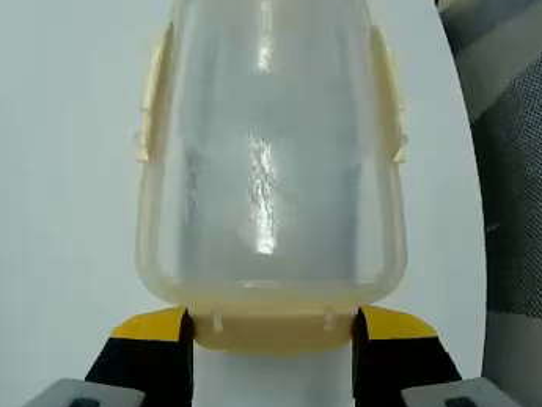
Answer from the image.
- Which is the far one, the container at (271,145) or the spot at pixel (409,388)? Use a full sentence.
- When the container at (271,145) and the spot at pixel (409,388) are compared by camera distance, the farther is the container at (271,145).
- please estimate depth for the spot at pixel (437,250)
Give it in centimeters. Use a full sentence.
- From where the picture was taken, the spot at pixel (437,250) is about 21.3 cm away.
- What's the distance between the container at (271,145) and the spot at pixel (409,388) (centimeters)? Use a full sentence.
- A straight line from the container at (271,145) to the spot at pixel (409,388) would be 14.0 cm long.
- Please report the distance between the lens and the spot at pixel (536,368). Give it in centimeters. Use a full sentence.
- Along the camera's viewing axis, the spot at pixel (536,368) is 19.6 cm out.
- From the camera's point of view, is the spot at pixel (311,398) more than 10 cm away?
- yes
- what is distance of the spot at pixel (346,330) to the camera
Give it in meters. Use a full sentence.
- In camera coordinates, the spot at pixel (346,330) has a depth of 0.109 m.
